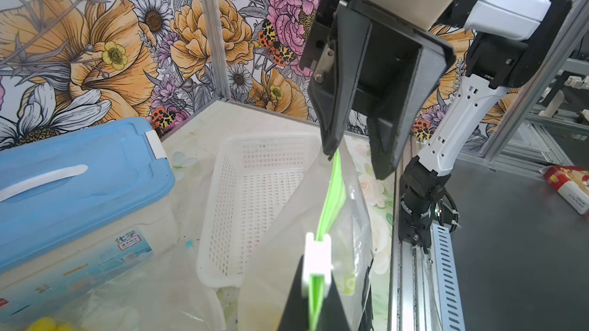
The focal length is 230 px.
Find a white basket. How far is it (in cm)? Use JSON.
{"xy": [263, 163], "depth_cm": 65.6}
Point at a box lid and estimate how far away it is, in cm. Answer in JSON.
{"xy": [105, 169], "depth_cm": 39.6}
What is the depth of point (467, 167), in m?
0.744
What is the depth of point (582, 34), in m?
0.532
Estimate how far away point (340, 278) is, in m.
0.077
